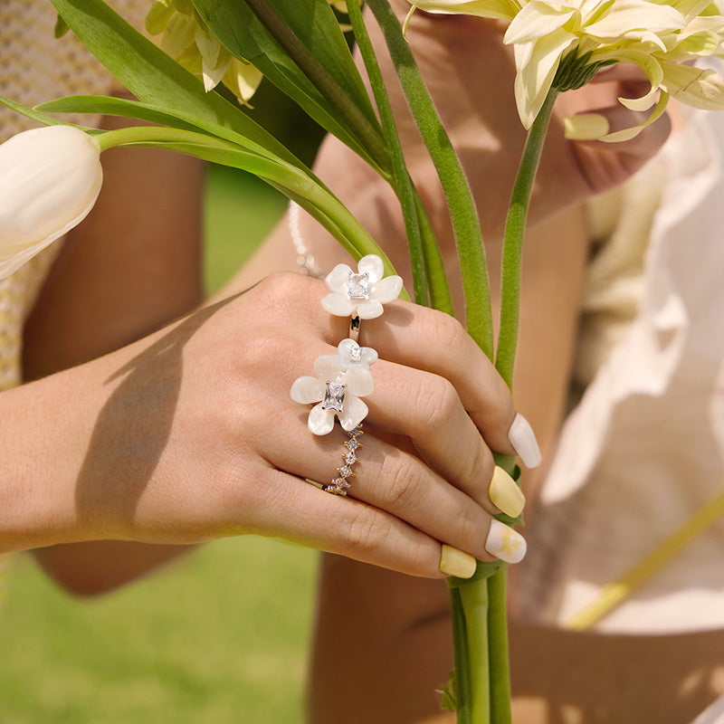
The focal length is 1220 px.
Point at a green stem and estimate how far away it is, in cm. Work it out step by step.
Pixel: (261, 169)
Edge pixels: (109, 131), (407, 297)
Size in pixels = √((407 - 109)² + (297 - 131)²) = 341 px
Actual size ≈ 9.5 cm
Distance from the camera = focal length · actual size / size in pixels = 1220 · 9.5 / 341 = 34.0 cm
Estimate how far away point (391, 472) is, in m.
0.352
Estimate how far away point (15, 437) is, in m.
0.402
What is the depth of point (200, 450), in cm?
36.2
